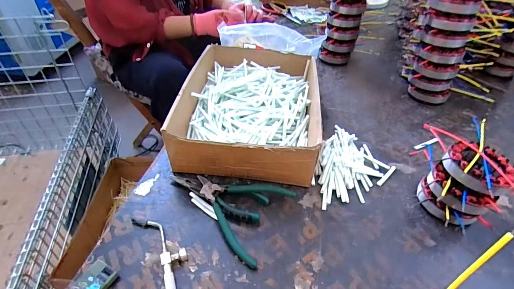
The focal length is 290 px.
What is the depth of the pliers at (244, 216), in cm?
43.9
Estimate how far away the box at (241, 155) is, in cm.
57.3
